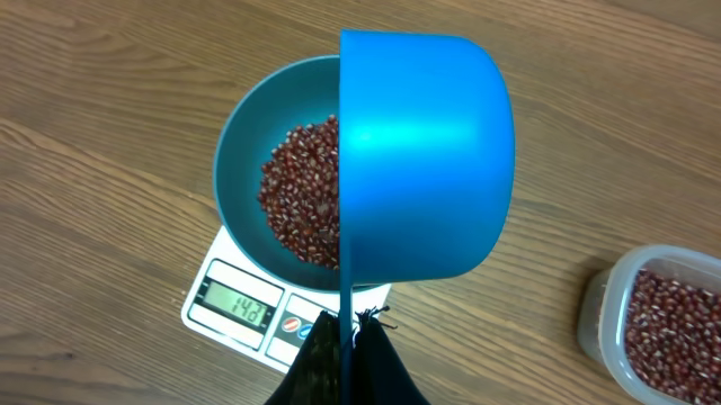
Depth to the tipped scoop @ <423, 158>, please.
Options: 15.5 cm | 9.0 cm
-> 9.0 cm
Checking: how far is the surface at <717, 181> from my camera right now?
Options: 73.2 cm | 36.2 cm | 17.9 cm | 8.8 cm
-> 36.2 cm
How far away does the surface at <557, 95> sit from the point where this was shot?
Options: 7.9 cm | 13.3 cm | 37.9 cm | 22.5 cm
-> 37.9 cm
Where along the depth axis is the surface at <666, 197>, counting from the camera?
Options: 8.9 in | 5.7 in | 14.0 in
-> 14.0 in
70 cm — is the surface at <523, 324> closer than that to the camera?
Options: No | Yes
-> Yes
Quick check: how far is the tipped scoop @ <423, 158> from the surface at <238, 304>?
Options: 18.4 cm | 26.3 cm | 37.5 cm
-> 26.3 cm
